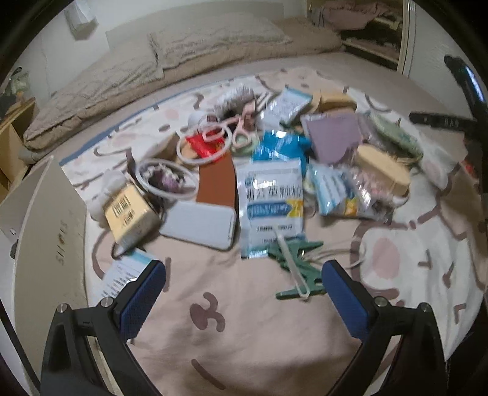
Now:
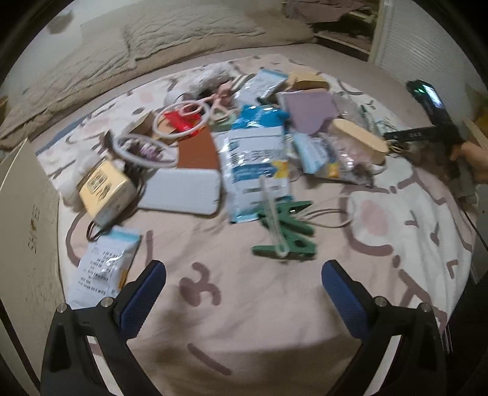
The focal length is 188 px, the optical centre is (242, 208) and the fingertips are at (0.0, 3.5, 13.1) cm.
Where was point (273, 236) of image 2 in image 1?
[280, 275]
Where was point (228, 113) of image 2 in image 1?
[251, 137]
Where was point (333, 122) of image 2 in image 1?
[357, 150]
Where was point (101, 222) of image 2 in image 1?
[125, 243]
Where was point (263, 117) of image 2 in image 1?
[284, 146]
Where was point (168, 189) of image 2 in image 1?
[187, 220]
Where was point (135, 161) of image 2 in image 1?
[156, 193]
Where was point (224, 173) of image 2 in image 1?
[240, 209]
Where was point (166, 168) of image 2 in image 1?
[186, 200]
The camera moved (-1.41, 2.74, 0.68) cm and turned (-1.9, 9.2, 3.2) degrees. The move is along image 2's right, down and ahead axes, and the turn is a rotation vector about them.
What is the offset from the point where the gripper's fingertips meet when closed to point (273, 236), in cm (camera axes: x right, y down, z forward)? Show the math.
Same point in image 1: (280, 275)
Lens distortion: too large to triangulate
Estimated depth ≈ 14.8 cm
Right of the camera = (x - centre x) · depth / focal length = (273 - 242) · 14.8 / 188 = 2.4 cm
Down from the camera = (y - centre y) · depth / focal length = (236 - 208) · 14.8 / 188 = 2.2 cm
From the fingertips = (right, down, depth) - fingertips = (2.4, 2.2, 14.8) - (0.0, 3.5, 13.1) = (2.4, -1.3, 1.7) cm
If I closed now, would that point be between the fingertips? no
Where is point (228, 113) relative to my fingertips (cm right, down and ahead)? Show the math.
Same point in image 1: (251, 137)
Lens distortion: too large to triangulate
Estimated depth ≈ 22.7 cm
Right of the camera ≈ -1.9 cm
Down from the camera ≈ -12.7 cm
From the fingertips = (right, down, depth) - fingertips = (-1.9, -12.7, 22.7) - (0.0, 3.5, 13.1) = (-1.9, -16.2, 9.6) cm
If I closed now, would that point be between the fingertips? no
